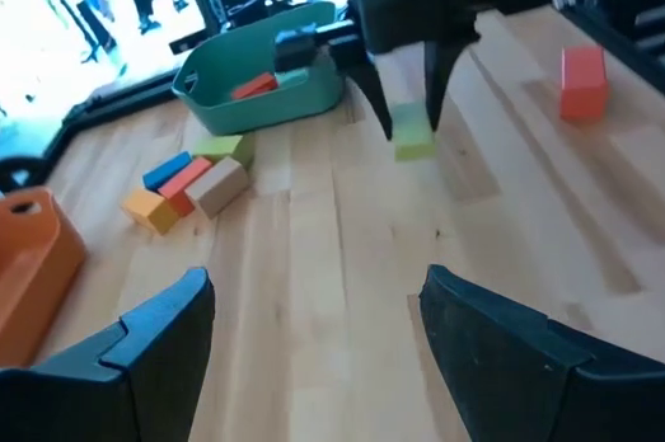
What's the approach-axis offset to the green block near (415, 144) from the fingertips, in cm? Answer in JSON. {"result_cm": 22.1}
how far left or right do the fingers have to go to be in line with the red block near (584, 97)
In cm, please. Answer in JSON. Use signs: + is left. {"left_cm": -23.9}
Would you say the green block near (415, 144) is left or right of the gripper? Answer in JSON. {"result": "right"}
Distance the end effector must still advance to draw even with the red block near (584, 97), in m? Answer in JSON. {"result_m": 0.251}
